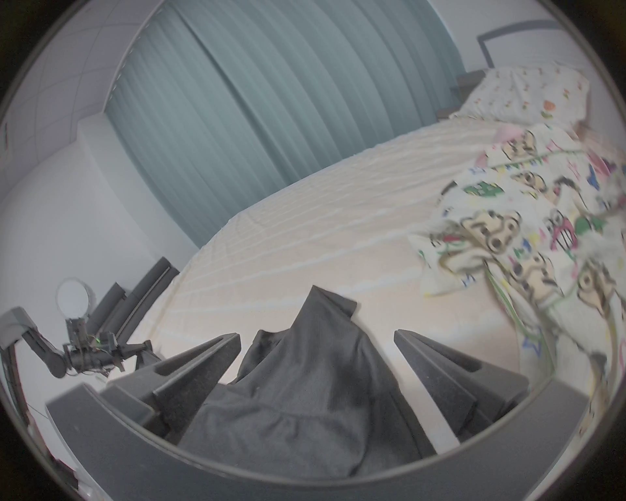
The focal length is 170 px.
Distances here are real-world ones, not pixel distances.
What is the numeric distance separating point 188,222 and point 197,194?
1.632 feet

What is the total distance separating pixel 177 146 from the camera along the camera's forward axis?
3.959 feet

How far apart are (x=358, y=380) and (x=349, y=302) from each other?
8.1 cm

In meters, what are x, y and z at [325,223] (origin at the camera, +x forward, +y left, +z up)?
(0.365, -0.029, 0.060)

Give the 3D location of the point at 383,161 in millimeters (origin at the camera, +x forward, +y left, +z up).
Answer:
(511, -244, 308)

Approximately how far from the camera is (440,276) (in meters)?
0.129

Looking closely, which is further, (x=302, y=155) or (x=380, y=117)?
(x=302, y=155)

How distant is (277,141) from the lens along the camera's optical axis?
113.5 centimetres

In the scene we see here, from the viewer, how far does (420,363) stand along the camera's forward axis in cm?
6.1

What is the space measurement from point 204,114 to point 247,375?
1.771 metres

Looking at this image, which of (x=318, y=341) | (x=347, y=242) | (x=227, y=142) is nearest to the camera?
(x=318, y=341)

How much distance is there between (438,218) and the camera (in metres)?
0.127

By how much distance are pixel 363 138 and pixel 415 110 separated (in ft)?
1.416

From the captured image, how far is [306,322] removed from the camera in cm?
15.9

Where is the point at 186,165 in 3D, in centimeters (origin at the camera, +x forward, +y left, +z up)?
(134.7, 127.0, 86.5)

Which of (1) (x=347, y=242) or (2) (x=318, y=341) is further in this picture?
(1) (x=347, y=242)

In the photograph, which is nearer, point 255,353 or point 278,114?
point 255,353

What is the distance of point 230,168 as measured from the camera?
4.411 ft

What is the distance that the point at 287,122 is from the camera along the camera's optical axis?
40.69 inches

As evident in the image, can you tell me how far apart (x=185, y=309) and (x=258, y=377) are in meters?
0.414

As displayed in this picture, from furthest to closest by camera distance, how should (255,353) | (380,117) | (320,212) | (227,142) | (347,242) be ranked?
(227,142) → (380,117) → (320,212) → (347,242) → (255,353)

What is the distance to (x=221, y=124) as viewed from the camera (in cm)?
108.3

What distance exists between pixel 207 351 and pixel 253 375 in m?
0.120
